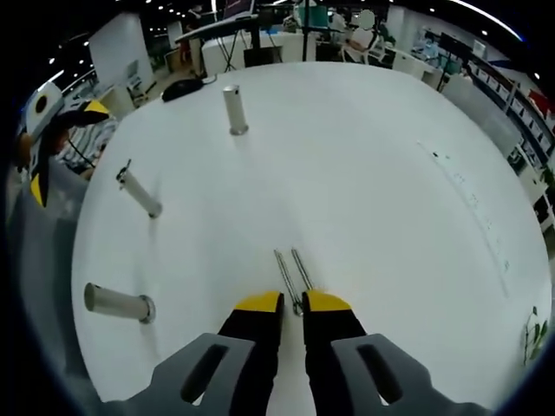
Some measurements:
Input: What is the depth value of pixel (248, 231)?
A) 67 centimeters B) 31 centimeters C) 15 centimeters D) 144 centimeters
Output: C) 15 centimeters
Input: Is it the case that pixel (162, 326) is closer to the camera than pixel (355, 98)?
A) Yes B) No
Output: A) Yes
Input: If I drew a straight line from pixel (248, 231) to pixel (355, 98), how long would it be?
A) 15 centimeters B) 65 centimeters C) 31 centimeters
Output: C) 31 centimeters
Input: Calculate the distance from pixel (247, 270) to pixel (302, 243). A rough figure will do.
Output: 5 centimeters
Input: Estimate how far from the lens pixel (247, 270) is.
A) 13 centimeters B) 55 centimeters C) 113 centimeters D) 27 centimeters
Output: A) 13 centimeters
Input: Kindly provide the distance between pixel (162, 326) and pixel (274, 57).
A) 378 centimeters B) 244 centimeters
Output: B) 244 centimeters
